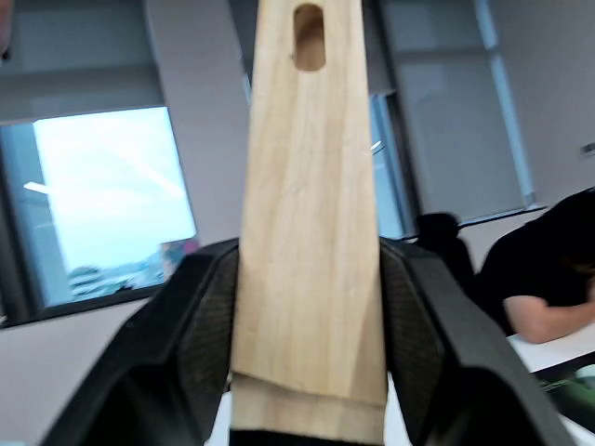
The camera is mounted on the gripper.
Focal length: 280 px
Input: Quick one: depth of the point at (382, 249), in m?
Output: Around 0.079 m
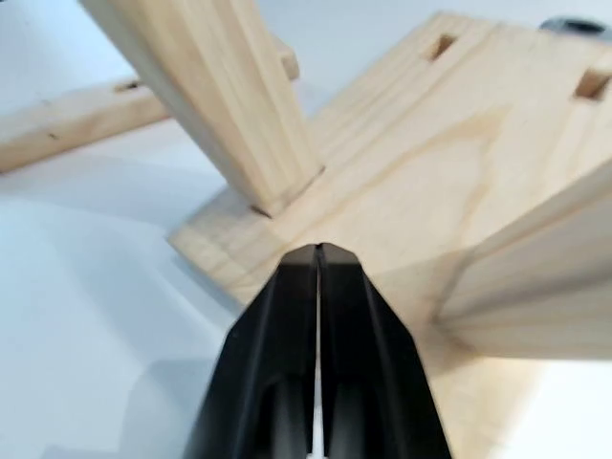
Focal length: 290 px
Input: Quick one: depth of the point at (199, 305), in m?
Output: Around 0.130 m
